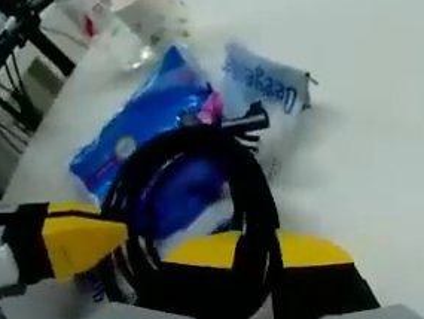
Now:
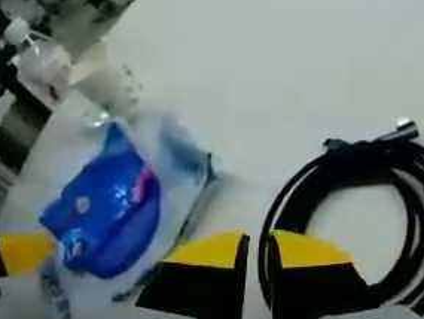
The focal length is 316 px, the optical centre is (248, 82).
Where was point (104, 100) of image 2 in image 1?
[153, 30]
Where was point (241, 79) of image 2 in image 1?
[317, 8]
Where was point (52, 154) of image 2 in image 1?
[82, 101]
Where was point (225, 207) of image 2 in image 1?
[318, 141]
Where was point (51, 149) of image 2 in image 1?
[79, 97]
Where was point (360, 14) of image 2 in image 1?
out of view
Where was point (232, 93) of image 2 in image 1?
[308, 21]
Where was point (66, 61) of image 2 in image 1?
out of view
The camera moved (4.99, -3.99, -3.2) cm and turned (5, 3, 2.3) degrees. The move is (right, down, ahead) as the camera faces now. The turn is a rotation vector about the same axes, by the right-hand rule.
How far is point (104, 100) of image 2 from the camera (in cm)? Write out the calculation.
In image 1: (153, 30)
Lens distortion: too large to triangulate
Estimated depth ≈ 32.1 cm
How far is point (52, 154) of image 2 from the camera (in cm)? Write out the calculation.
In image 1: (82, 101)
Lens distortion: too large to triangulate
Estimated depth ≈ 41.2 cm
